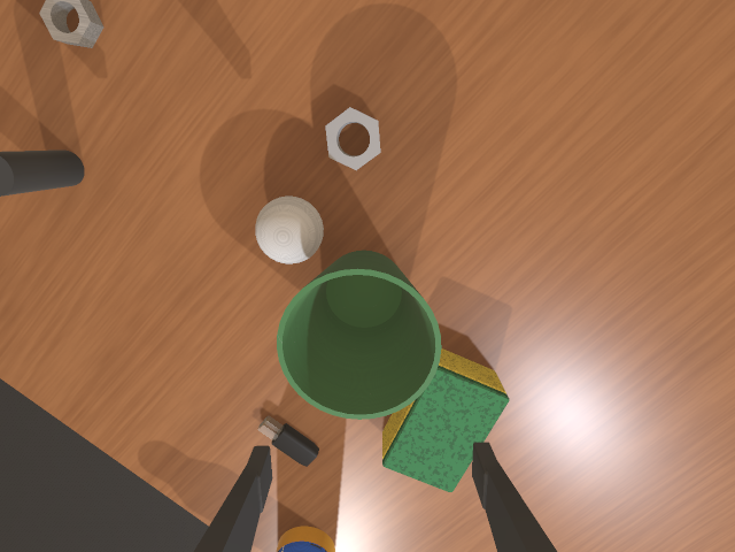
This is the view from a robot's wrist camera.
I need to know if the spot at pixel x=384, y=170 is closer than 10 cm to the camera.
No.
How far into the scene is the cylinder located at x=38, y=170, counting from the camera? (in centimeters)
25.6
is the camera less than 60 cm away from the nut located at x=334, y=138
Yes.
